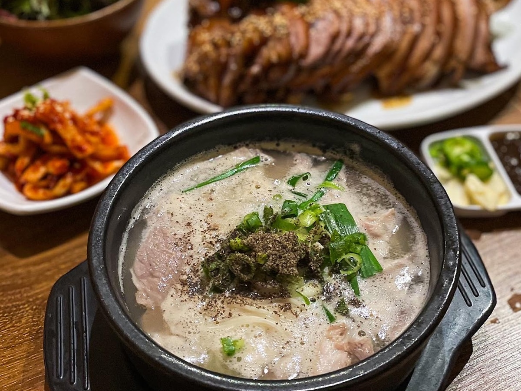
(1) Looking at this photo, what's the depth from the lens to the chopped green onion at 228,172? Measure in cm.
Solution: ~36.9 cm
